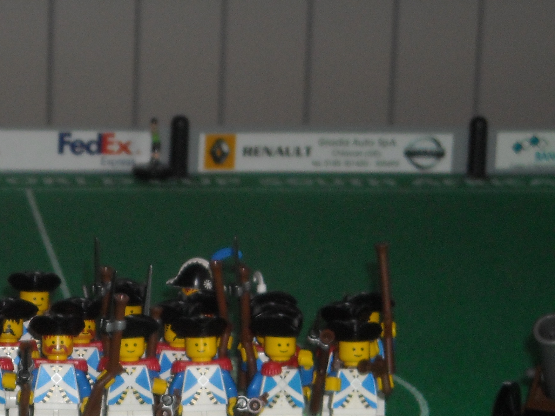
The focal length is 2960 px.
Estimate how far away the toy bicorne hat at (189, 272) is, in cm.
102.0
